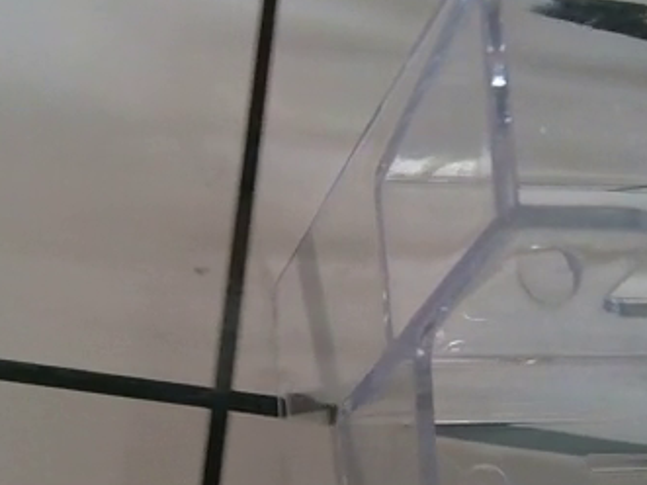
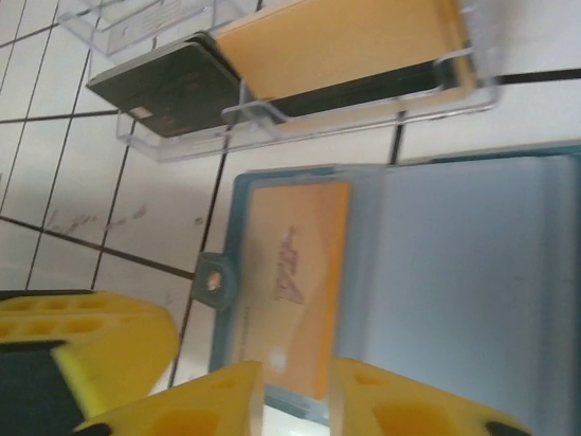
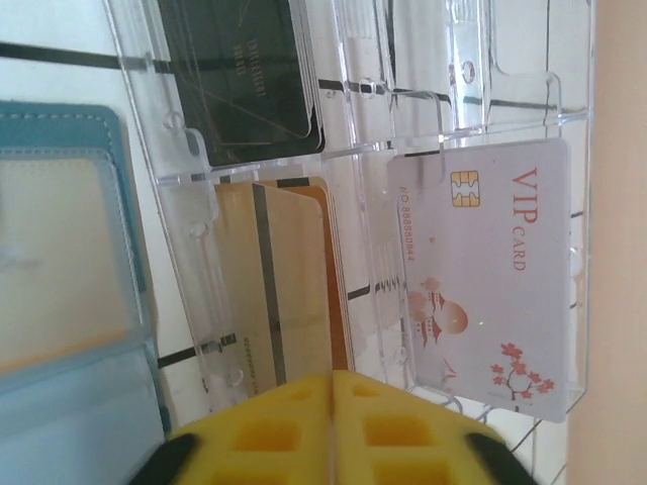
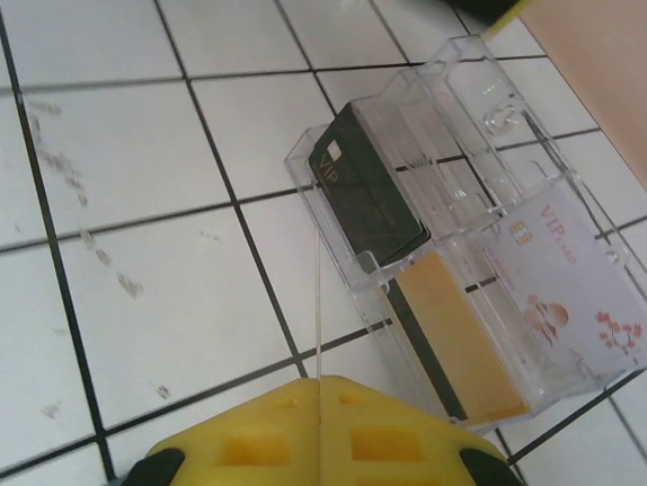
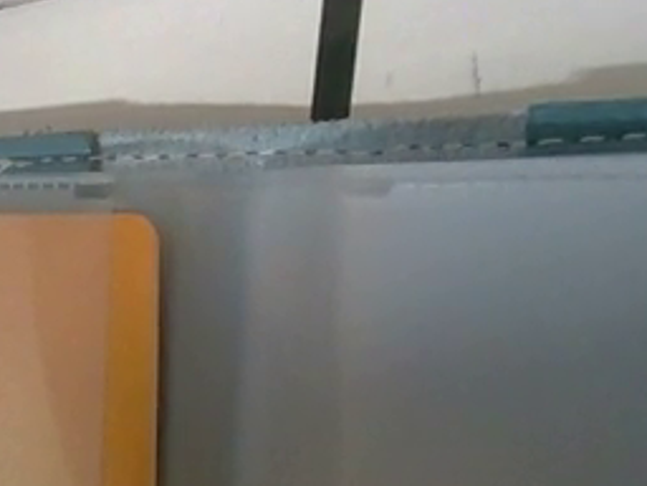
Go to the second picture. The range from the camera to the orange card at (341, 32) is 14.6cm.
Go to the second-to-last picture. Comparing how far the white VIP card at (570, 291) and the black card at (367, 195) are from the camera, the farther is the black card.
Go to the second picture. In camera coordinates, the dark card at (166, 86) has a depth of 20.3cm.
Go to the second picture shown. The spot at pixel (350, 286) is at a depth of 15.7cm.
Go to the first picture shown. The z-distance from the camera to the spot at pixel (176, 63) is 16.5cm.
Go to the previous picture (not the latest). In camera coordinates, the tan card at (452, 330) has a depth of 23.6cm.
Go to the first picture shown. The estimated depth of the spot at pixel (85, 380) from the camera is 13.9cm.
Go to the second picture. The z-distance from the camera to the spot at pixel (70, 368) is 11.5cm.
